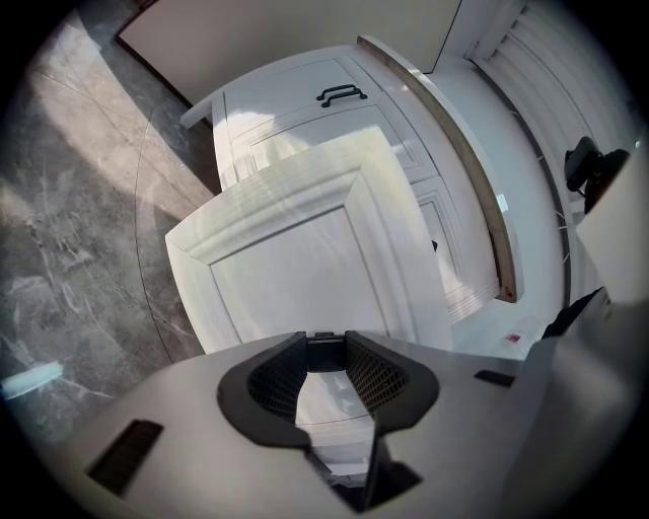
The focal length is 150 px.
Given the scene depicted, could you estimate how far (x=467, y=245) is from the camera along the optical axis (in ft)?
0.95

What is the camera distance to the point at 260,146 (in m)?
0.32

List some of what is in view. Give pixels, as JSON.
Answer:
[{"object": "knob", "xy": [325, 352]}]

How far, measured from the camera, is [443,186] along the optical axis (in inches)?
11.43

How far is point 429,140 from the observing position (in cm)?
28.6

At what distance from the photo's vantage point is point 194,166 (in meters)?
0.41

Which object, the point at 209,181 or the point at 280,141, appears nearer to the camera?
the point at 280,141

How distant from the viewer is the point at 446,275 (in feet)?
0.98

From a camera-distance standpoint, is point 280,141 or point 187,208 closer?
point 280,141

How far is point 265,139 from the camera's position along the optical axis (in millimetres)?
316

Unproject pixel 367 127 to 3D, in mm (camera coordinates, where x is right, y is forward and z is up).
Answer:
(102, 297, 321)

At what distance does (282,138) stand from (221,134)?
0.689 feet

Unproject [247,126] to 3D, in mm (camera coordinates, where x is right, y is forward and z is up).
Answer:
(-214, 316, 368)

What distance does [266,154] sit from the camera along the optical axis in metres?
0.32

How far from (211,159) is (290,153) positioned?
502mm

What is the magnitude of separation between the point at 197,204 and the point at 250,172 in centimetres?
25.7

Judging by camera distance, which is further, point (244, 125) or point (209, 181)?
point (209, 181)

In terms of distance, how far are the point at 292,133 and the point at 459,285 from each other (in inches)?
21.66
